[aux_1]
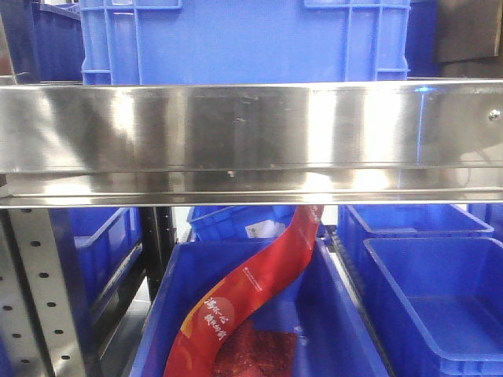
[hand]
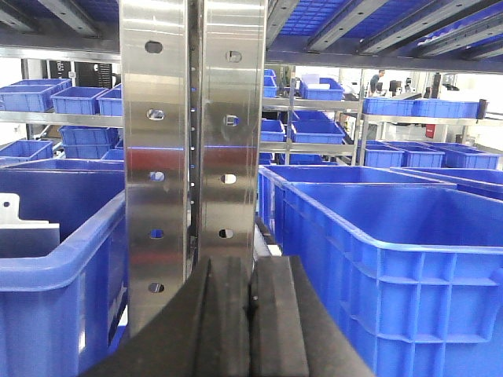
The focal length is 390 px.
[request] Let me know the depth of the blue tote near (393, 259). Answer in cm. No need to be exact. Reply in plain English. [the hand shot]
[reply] Roughly 29 cm from the viewpoint.
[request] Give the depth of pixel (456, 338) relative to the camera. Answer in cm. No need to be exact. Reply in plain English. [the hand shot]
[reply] It's about 30 cm away.
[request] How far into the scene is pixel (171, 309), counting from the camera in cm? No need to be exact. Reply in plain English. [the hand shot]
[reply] Its depth is about 9 cm.
